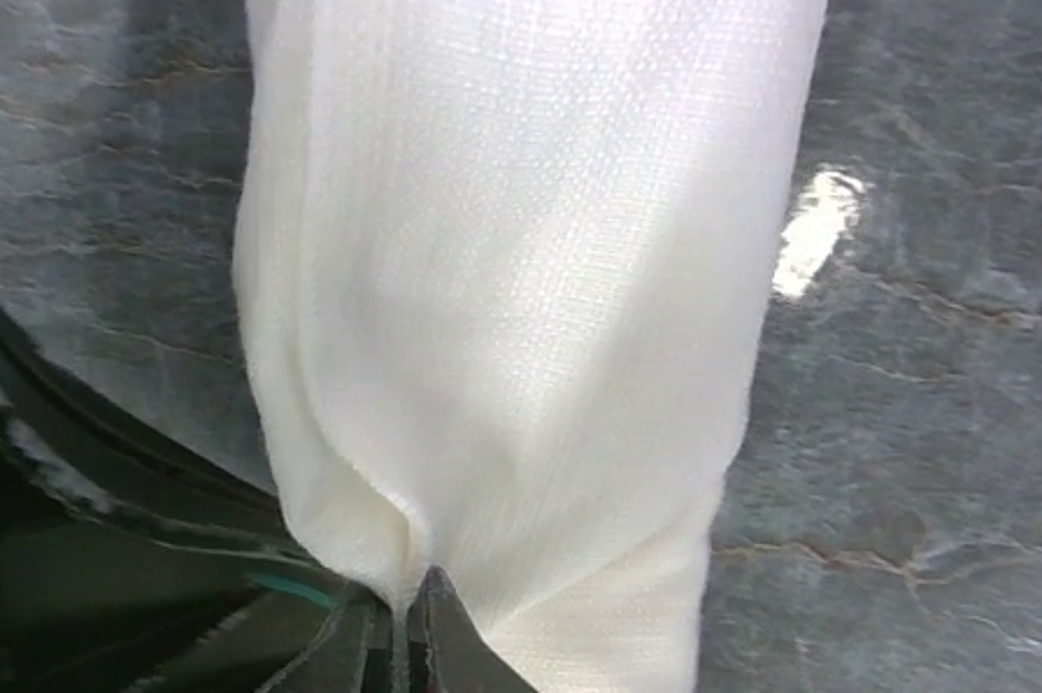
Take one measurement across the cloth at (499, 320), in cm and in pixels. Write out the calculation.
Physical size ≈ 7.4 cm
Opposite edges: (242, 319), (758, 323)
Size in pixels = sqrt((758 - 242)^2 + (323 - 319)^2) = 516 px
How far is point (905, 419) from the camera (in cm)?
15.0
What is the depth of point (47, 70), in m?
0.164
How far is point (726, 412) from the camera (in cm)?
13.6
